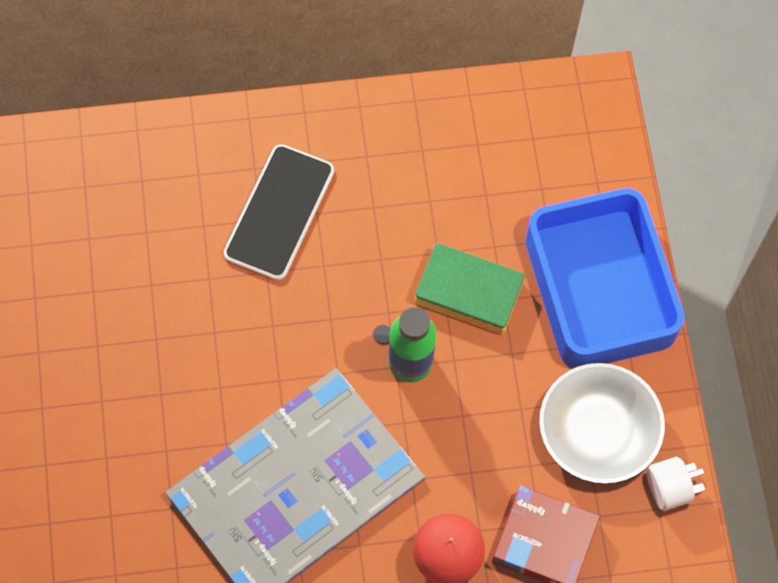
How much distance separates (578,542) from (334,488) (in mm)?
244

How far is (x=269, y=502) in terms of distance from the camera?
1.834m

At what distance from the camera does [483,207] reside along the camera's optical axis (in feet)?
6.452

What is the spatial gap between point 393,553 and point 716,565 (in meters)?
0.317

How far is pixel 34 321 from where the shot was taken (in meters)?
1.908

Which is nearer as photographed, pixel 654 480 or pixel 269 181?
pixel 654 480

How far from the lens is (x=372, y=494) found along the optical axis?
1.839 m

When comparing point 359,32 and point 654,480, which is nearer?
point 654,480

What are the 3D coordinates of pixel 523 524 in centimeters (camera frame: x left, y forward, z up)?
(-13.1, 181.7, -22.6)

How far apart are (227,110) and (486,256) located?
32.1 cm

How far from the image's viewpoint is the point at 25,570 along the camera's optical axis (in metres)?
1.814

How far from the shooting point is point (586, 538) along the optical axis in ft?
5.948

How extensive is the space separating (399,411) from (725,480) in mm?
1065

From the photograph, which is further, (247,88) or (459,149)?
(247,88)

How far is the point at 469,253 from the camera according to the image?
1.947 metres

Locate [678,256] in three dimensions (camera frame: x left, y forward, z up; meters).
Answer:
(-0.455, 2.944, 0.056)

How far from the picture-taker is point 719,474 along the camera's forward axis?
281.4 cm
